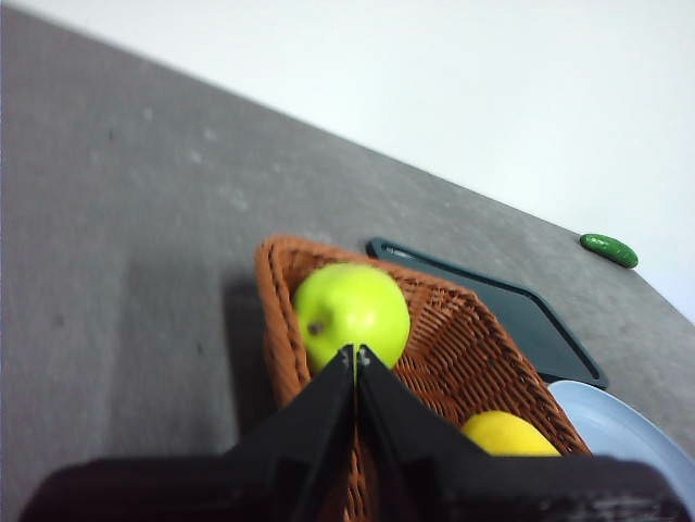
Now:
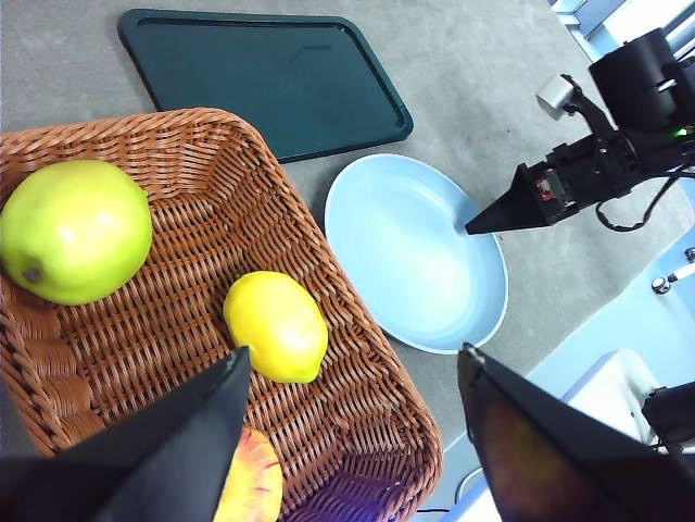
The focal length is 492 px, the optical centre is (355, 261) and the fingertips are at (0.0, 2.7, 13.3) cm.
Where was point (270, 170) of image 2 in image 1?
[503, 337]
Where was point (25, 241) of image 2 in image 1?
[327, 293]
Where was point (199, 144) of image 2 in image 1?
[436, 307]
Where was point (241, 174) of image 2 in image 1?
[467, 343]
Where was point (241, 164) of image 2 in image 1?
[470, 333]
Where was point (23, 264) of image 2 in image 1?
[313, 317]
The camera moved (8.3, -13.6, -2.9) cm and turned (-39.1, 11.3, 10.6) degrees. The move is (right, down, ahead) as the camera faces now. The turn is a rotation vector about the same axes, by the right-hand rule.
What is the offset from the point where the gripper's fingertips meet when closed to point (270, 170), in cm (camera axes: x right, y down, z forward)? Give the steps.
Match in image 1: (503, 337)
Lens distortion: small
Without the rotation = (503, 337) rotated by (39.1, -11.3, -10.6) degrees = (391, -46)
Parallax in y = -46 - 170 = -216 px
Pixels from centre = -46 - 261 = -307 px
Depth = (focal length * move down - pixels from centre * move ahead) / parallax = (492 * (-13.6) - (-307) * (-2.9)) / (-216) = (-6691.2 - 890.3) / (-216) = -7581.5 / (-216) = 35.1 cm
Right of the camera = (x - centre x) * depth / focal length = (270 - 355) * 35.1 / 492 = -6.1 cm
Down from the camera = (y - centre y) * depth / focal length = (170 - 261) * 35.1 / 492 = -6.5 cm
From the fingertips = (right, down, depth) - fingertips = (-6.1, -6.5, 35.1) - (0.0, 2.7, 13.3) = (-6.1, -9.2, 21.8) cm
Between the fingers? no
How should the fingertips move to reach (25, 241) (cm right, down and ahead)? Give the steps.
Match in image 1: (327, 293)
Lens distortion: small
Without the rotation = (327, 293) rotated by (39.1, -11.3, -10.6) degrees = (176, -75)
Parallax in y = -75 - 241 = -316 px
Pixels from centre = -75 - 261 = -336 px
Depth = (focal length * move down - pixels from centre * move ahead) / parallax = (492 * (-13.6) - (-336) * (-2.9)) / (-316) = (-6691.2 - 974.4) / (-316) = -7665.6 / (-316) = 24.3 cm
Right of the camera = (x - centre x) * depth / focal length = (25 - 355) * 24.3 / 492 = -16.3 cm
Down from the camera = (y - centre y) * depth / focal length = (241 - 261) * 24.3 / 492 = -1.0 cm
From the fingertips = (right, down, depth) - fingertips = (-16.3, -1.0, 24.3) - (0.0, 2.7, 13.3) = (-16.3, -3.7, 11.0) cm
Between the fingers? no
